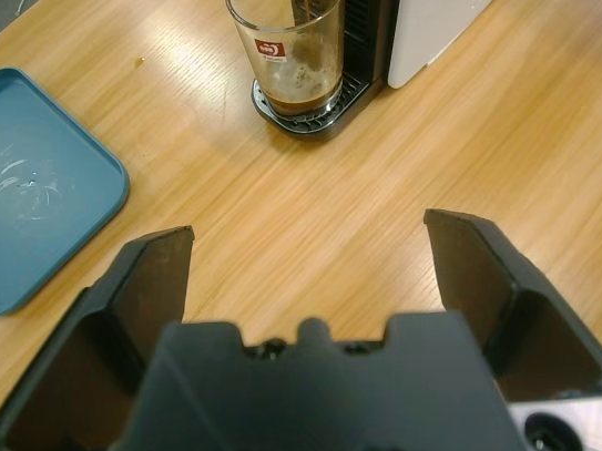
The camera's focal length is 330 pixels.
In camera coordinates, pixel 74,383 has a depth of 2.6 inches.
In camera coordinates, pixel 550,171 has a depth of 10.1 inches.
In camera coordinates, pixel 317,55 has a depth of 8.4 inches.
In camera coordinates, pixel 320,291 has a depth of 9.6 inches.
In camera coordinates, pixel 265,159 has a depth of 11.4 inches.
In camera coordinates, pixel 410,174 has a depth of 10.6 inches.
